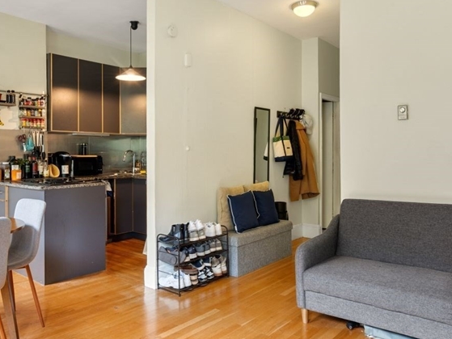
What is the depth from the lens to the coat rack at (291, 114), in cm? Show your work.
Opposite edges: (277, 114), (305, 114)
Physical size parallel to the image plane ≈ 38.6 cm
Size in pixels = 305 - 277 = 28 px
Focal length ≈ 390 px
Distance = focal length * physical size / size in pixels = 390 * 38.6 / 28 = 537.6 cm
